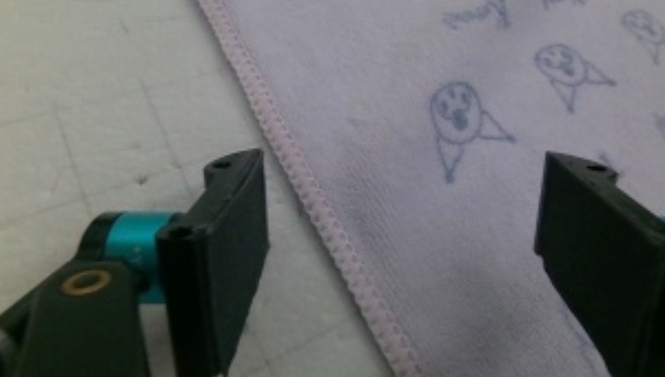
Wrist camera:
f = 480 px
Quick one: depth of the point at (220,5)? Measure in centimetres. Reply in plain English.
It's about 13.9 centimetres away.
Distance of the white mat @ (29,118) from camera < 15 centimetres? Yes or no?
Yes
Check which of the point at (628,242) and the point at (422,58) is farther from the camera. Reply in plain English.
That would be the point at (422,58).
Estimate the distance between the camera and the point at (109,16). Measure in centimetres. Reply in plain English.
The point at (109,16) sits about 12.8 centimetres away.
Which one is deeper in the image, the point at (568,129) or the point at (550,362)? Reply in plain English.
The point at (568,129) lies farther out.
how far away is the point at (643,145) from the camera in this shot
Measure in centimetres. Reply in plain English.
Around 14.8 centimetres.
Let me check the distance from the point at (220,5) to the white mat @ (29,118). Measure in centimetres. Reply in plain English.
About 5.9 centimetres, straight-line.
